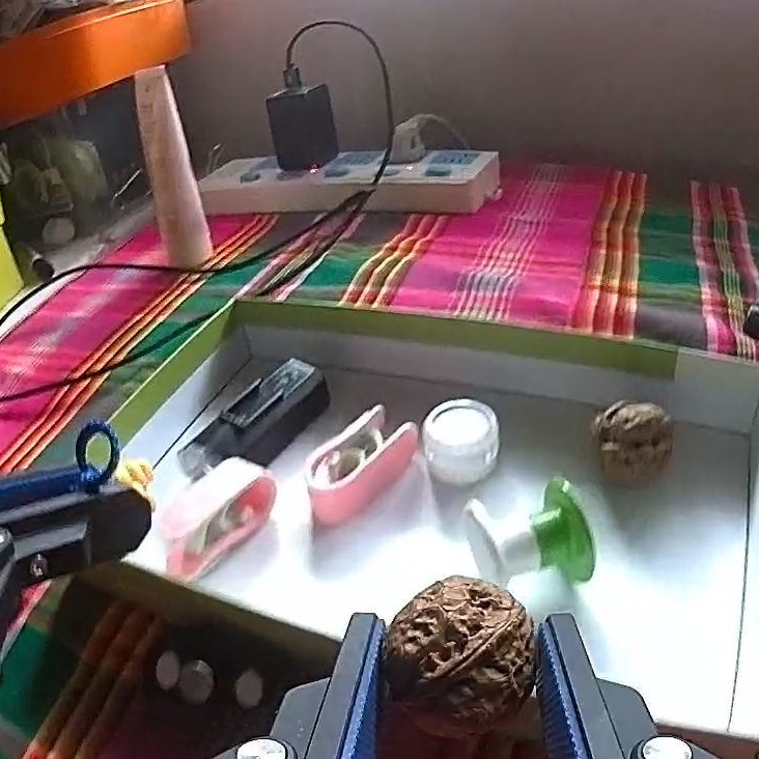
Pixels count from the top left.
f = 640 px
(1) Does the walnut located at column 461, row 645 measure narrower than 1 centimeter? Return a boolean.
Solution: False
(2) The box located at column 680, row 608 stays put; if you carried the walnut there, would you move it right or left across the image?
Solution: Right
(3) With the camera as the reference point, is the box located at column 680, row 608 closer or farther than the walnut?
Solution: Farther
